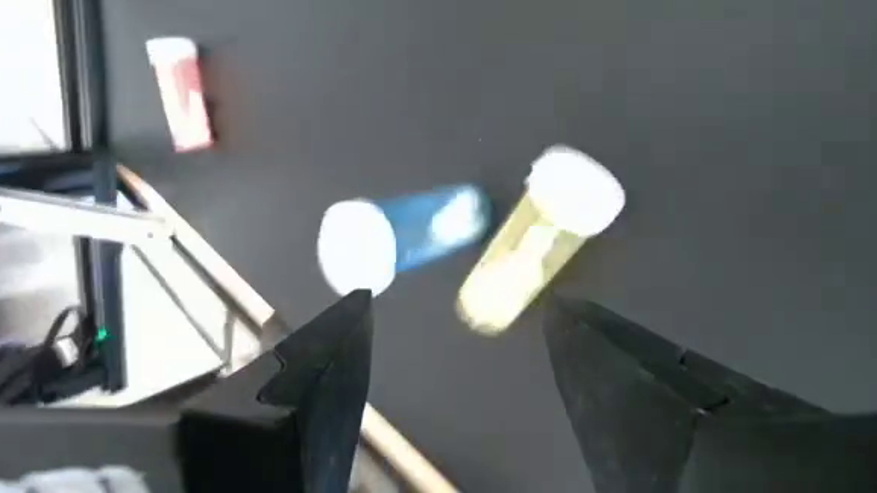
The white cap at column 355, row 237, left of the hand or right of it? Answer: Left.
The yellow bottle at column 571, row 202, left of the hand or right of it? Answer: Right.
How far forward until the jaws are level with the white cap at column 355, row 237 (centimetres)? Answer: 4.3 cm.
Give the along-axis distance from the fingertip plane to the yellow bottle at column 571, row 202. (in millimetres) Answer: 42 mm.
